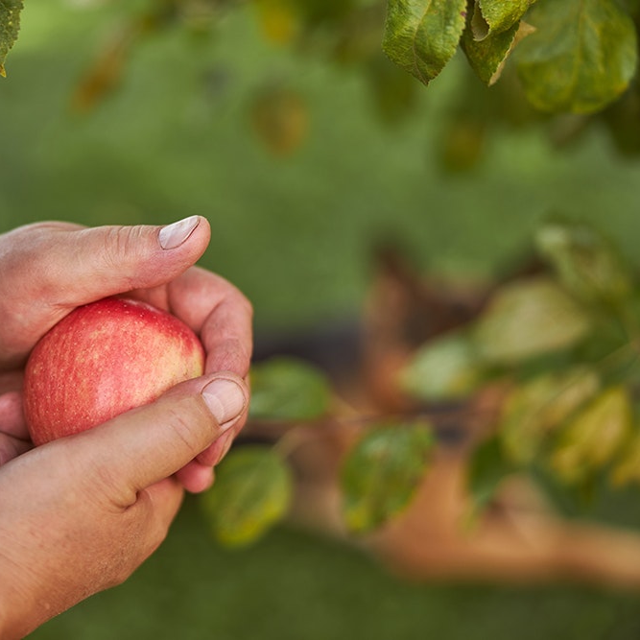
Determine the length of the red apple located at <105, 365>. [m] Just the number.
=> 0.076
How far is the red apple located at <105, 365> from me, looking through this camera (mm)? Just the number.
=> 615
